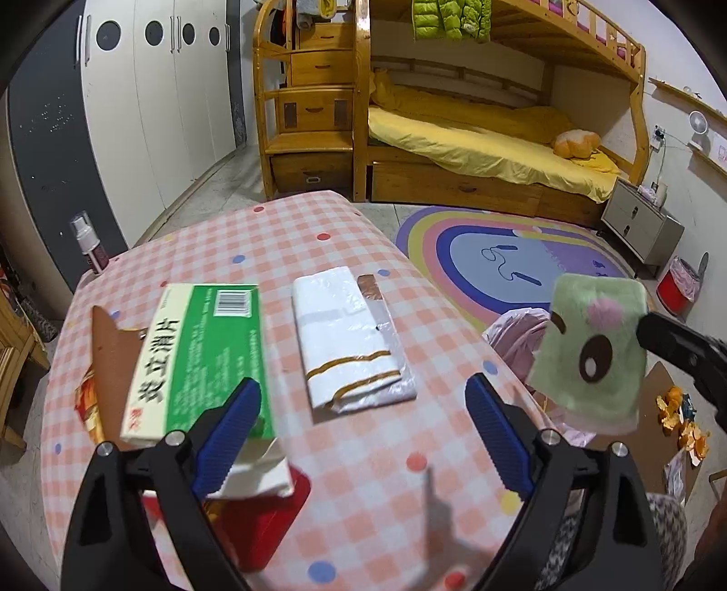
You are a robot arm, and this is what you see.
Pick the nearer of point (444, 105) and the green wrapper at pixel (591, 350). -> green wrapper at pixel (591, 350)
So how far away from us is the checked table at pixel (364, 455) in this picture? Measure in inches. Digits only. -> 6.0
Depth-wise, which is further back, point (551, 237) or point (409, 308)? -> point (551, 237)
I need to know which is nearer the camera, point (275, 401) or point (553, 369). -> point (553, 369)
